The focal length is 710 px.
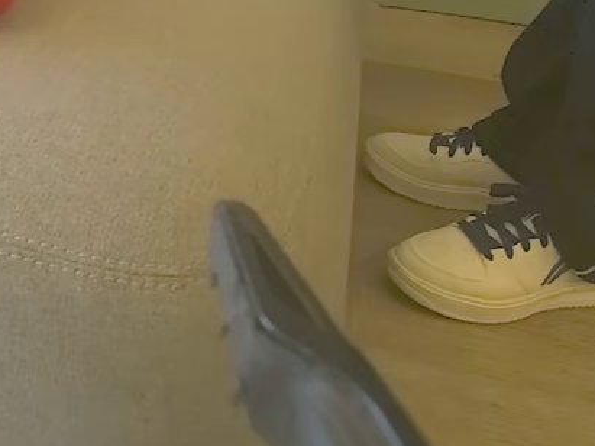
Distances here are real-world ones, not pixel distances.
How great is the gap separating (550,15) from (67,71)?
0.598 metres

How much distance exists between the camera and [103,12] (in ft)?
1.512

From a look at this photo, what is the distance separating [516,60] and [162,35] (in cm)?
53.6

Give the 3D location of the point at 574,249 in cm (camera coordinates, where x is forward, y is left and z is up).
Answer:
(84.9, -27.6, -2.4)

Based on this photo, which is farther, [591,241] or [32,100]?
[591,241]

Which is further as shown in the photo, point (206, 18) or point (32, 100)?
point (206, 18)

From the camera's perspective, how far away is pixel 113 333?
13.03 inches

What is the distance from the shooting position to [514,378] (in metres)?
0.822

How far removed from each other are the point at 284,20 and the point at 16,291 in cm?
29.5

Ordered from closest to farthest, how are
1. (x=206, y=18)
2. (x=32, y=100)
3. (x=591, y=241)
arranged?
(x=32, y=100)
(x=206, y=18)
(x=591, y=241)

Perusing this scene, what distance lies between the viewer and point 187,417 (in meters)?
0.353

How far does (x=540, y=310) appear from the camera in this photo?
2.991 feet

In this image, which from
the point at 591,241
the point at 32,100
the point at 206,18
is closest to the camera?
the point at 32,100

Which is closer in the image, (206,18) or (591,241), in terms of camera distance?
(206,18)

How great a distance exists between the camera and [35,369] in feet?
1.100

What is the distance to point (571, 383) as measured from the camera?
32.83 inches

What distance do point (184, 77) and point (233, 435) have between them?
200mm

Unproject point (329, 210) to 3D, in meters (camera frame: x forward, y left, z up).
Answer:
(0.442, -0.017, 0.008)

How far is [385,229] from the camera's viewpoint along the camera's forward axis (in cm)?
99.1

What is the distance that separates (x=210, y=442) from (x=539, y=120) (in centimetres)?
63.3

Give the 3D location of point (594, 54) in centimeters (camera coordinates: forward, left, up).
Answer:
(73.8, -26.6, 15.9)

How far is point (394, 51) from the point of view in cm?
143.1

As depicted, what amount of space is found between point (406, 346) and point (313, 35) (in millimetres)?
413
